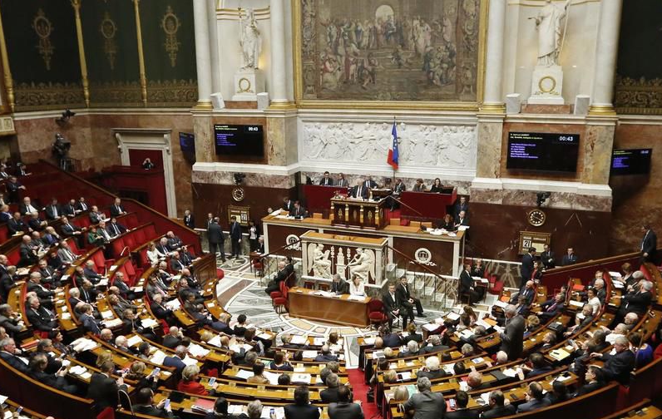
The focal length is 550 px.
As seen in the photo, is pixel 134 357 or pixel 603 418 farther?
pixel 134 357

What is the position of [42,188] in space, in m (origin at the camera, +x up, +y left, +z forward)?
(0.69, 9.68, 18.77)

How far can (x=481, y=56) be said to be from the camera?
1708 centimetres

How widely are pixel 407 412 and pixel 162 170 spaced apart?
58.5ft

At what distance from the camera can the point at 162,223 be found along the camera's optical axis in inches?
728

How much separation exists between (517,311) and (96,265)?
10.2m

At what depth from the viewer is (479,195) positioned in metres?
17.0

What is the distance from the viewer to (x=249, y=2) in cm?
2016

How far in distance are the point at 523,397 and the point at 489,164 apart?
35.4 ft

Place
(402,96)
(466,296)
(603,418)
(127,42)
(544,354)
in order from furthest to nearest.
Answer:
1. (127,42)
2. (402,96)
3. (466,296)
4. (544,354)
5. (603,418)

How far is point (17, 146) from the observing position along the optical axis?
804 inches

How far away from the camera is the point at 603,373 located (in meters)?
7.11

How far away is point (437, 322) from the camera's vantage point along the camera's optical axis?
11.7 metres

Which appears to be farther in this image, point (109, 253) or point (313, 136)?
point (313, 136)

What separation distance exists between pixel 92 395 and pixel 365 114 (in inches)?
542

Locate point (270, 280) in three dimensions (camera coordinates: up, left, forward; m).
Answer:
(-2.10, 1.76, 16.04)

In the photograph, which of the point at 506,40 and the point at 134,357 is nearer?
the point at 134,357

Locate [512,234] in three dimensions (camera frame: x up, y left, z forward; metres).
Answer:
(-0.77, -5.65, 16.73)

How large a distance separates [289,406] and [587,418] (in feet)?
12.9

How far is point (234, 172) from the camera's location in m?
19.9

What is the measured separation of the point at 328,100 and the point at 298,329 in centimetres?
912

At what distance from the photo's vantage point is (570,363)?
27.1 ft

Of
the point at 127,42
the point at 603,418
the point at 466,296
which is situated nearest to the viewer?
the point at 603,418
